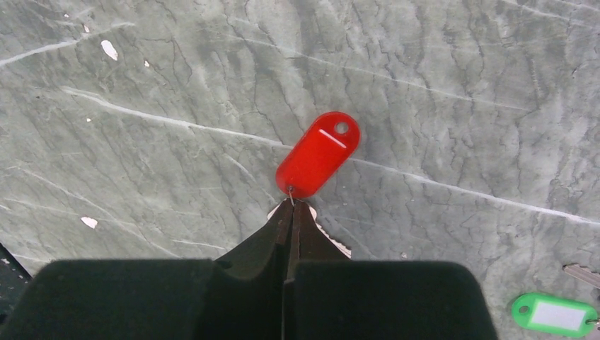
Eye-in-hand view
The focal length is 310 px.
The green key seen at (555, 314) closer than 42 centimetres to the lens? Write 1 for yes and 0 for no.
1
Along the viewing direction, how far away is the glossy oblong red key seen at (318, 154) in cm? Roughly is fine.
14 centimetres
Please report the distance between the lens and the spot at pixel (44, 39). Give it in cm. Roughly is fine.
13 centimetres
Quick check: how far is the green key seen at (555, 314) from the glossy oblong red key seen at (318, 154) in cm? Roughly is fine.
17 centimetres
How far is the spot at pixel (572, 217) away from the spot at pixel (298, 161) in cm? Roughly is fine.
14 centimetres
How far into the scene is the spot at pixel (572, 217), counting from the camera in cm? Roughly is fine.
15 centimetres
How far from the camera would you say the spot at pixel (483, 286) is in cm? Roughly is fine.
18 centimetres
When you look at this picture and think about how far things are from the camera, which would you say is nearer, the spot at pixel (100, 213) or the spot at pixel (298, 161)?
the spot at pixel (298, 161)
